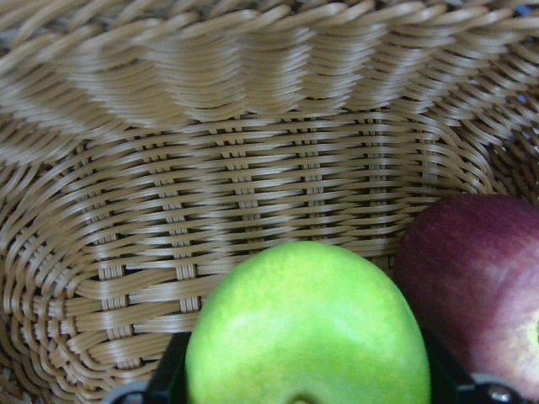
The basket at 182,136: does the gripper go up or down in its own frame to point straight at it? up
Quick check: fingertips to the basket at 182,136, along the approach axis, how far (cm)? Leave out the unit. 2.3
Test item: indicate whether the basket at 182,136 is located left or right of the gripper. left
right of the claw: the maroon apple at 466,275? Yes
